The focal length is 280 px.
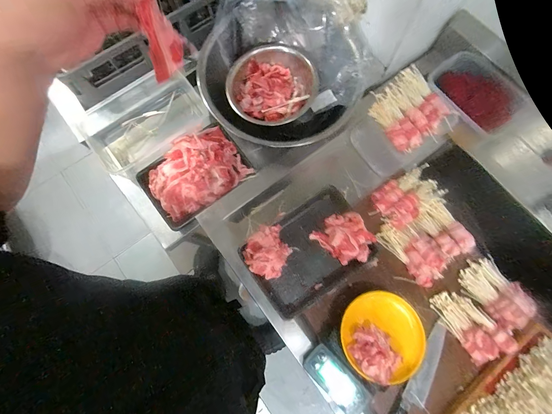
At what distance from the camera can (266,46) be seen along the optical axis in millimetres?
631

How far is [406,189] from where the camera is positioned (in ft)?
1.891

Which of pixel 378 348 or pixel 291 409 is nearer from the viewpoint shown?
pixel 378 348

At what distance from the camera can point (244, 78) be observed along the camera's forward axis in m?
0.647

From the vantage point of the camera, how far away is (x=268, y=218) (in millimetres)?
616

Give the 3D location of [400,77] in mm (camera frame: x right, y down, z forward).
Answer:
(268, -278, 593)

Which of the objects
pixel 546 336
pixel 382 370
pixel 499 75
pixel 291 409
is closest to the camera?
pixel 382 370

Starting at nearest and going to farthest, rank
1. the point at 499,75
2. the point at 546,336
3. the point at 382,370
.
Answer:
the point at 382,370 < the point at 546,336 < the point at 499,75

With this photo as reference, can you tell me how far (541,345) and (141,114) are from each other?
37.93 inches

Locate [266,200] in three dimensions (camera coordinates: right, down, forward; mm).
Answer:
(-22, -14, 611)

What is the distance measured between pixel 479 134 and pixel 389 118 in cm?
24.1

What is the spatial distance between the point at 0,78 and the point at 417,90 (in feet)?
2.177

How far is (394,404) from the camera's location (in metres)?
0.501

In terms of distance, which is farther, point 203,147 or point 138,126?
point 138,126

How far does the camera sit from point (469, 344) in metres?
0.509

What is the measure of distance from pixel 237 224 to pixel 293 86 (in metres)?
0.339

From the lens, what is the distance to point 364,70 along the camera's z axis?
59.9 cm

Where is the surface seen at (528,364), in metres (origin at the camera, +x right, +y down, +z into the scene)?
(0.450, 0.280, 0.491)

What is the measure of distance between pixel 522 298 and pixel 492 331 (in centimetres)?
9.1

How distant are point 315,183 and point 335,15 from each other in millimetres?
361

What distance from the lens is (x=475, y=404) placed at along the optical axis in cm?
49.4

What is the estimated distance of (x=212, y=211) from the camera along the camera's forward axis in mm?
590
